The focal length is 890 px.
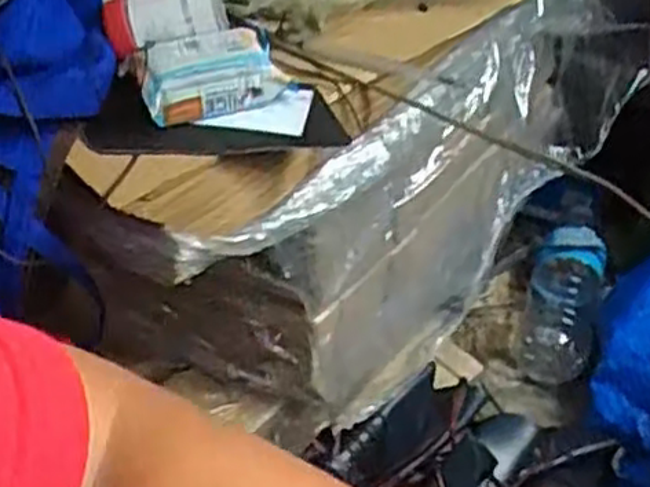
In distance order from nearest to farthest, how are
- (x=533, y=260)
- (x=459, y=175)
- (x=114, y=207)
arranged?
1. (x=114, y=207)
2. (x=459, y=175)
3. (x=533, y=260)

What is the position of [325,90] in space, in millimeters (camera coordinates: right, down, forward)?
(0, -93, 541)

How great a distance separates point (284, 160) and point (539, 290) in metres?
0.554

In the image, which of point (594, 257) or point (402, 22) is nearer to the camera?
point (402, 22)

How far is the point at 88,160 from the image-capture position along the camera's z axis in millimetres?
501

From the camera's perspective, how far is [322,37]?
0.592m

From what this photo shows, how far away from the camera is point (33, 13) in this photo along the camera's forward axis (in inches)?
20.23

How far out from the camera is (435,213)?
714 mm

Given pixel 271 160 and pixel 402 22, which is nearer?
pixel 271 160

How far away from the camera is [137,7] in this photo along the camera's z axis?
0.530 metres

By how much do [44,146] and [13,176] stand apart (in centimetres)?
2.7

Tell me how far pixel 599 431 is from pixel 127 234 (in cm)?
56.4

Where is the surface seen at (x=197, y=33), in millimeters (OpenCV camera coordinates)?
(-76, -125, 530)

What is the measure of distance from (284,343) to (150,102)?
0.719 ft

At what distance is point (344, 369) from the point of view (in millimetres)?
677

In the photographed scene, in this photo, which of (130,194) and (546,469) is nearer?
(130,194)

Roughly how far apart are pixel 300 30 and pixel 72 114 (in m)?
0.161

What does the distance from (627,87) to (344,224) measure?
367 mm

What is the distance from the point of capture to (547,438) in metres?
0.869

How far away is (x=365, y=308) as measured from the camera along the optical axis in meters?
0.672

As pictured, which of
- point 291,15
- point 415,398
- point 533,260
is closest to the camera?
point 291,15

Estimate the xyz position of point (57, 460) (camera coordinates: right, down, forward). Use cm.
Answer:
(-6.4, 5.2, 21.0)

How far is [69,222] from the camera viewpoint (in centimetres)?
49.1
